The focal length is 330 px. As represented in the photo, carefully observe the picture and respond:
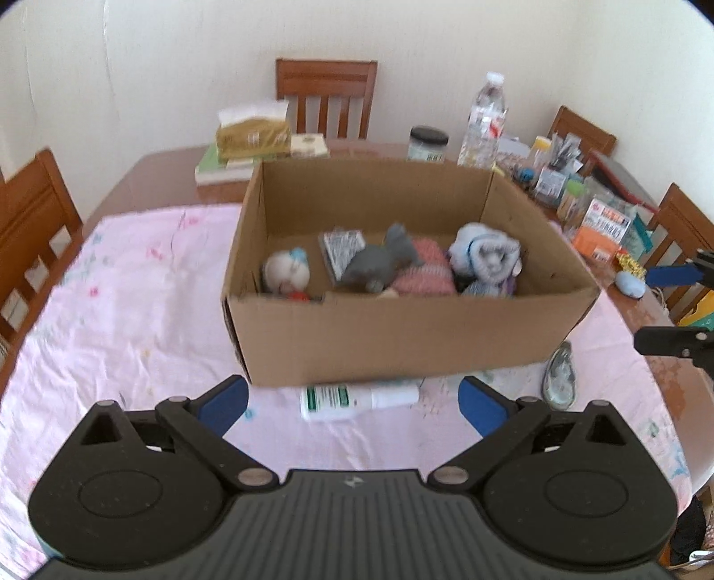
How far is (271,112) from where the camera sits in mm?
519

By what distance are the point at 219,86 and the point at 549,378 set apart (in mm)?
1422

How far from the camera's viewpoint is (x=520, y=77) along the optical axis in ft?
3.67

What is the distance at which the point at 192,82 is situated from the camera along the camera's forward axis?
101.5 cm

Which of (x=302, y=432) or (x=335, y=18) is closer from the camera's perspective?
(x=302, y=432)

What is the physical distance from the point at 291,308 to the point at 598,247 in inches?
19.40

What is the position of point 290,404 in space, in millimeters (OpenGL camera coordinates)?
(-51, -84, -255)

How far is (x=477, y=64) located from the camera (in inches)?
42.85

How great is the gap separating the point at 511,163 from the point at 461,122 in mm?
777

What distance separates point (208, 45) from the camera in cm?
91.8

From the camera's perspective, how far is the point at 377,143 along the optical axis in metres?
0.68

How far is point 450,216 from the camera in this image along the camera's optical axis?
41.4cm

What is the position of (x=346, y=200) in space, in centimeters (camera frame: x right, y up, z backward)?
(-0.8, 11.7, -38.2)

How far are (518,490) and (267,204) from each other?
1.234 feet

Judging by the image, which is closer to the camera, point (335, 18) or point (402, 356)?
point (402, 356)

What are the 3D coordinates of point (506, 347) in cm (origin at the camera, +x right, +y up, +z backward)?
(12.9, -4.0, -25.8)

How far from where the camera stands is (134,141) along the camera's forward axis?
1.13 meters

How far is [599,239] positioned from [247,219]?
499mm

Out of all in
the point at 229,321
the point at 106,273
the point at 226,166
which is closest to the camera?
the point at 229,321

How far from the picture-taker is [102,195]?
125.8 centimetres

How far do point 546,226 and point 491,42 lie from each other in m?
1.31

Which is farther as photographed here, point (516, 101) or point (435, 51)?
point (516, 101)

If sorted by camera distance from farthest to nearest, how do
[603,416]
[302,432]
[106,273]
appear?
[106,273] → [302,432] → [603,416]
